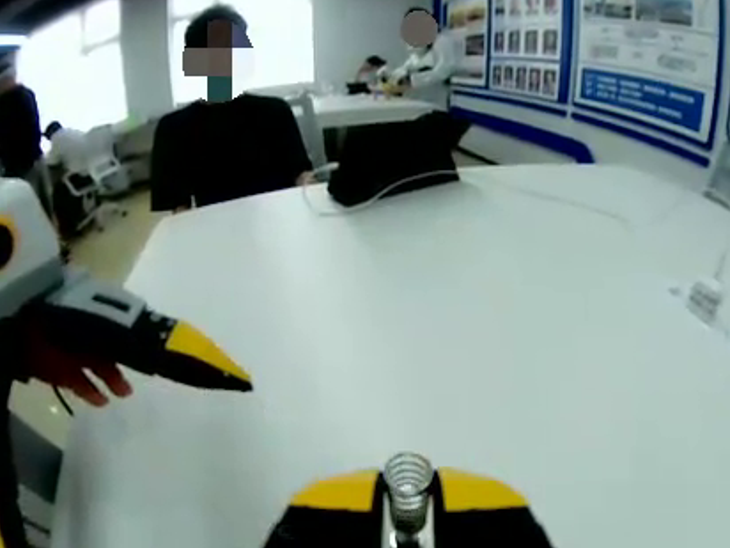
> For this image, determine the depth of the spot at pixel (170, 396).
I'd say 242 mm.
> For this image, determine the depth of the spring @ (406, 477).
I'd say 110 mm.
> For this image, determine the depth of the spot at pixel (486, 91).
I'd say 3349 mm.
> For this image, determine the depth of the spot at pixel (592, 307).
I'd say 297 mm.
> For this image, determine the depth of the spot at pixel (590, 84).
I'd say 2040 mm.
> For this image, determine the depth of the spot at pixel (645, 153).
I'd say 1760 mm.
